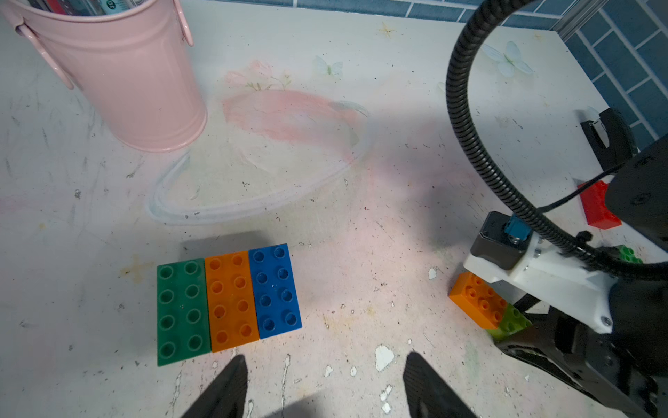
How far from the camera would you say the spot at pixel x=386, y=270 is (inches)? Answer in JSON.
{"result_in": 9.8}
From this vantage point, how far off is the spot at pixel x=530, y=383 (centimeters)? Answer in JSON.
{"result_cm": 24.5}
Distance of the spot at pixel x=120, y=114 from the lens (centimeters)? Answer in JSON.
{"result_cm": 19.5}
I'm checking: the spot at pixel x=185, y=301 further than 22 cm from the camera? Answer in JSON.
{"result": false}
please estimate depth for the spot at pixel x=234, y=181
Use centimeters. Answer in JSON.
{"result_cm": 24.5}
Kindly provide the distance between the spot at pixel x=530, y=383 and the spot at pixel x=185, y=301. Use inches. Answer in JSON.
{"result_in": 13.4}
